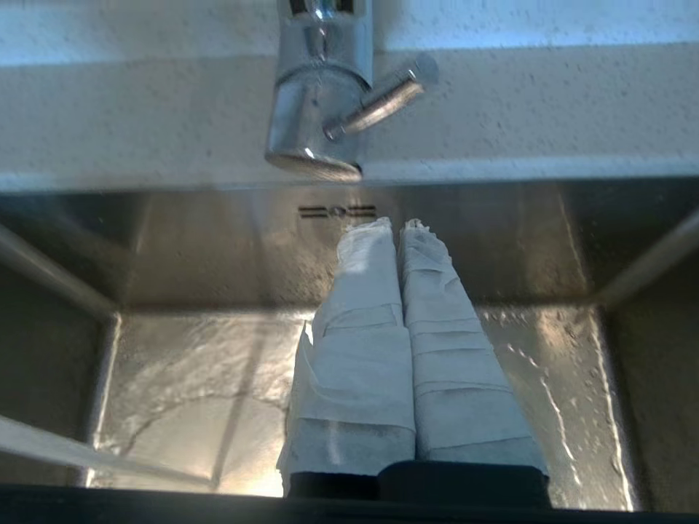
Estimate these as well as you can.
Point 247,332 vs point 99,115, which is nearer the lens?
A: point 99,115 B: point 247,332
A: point 99,115
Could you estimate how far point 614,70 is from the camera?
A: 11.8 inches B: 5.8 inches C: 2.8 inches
A: 11.8 inches
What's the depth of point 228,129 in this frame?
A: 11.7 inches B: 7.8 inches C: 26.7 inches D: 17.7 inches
A: 11.7 inches
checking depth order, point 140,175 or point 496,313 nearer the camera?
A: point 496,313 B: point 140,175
B: point 140,175
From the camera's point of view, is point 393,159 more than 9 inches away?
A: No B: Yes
B: Yes
